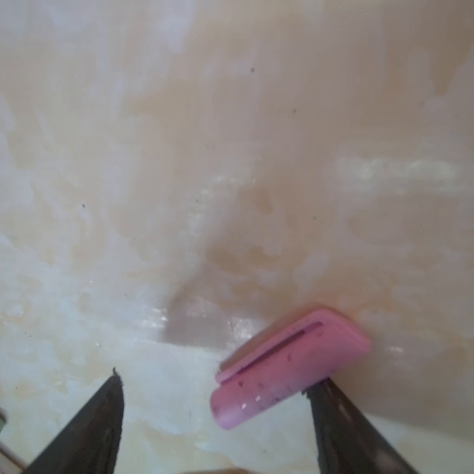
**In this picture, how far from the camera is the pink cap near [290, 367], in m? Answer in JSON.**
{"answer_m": 0.090}

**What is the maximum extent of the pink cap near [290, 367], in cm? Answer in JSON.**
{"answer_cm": 6.0}

